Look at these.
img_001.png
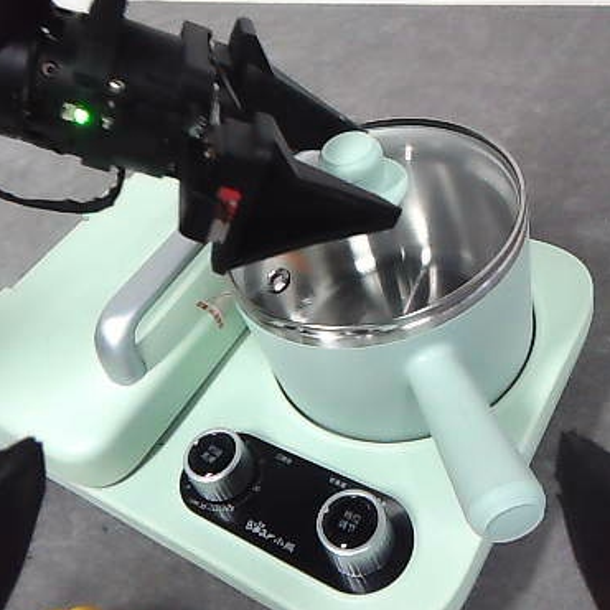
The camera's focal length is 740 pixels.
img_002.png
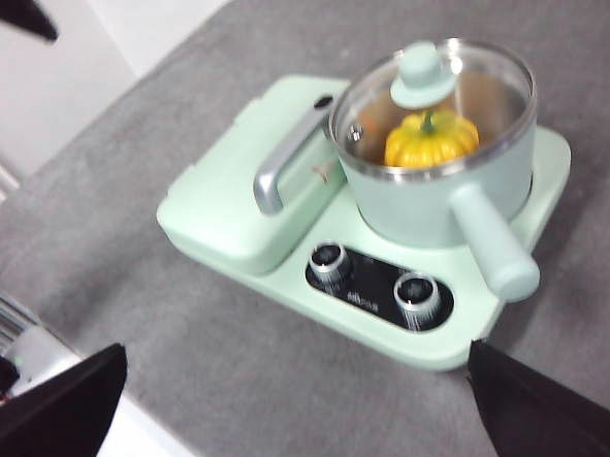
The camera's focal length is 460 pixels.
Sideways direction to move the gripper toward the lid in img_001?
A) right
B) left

A

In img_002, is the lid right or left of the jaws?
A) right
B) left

A

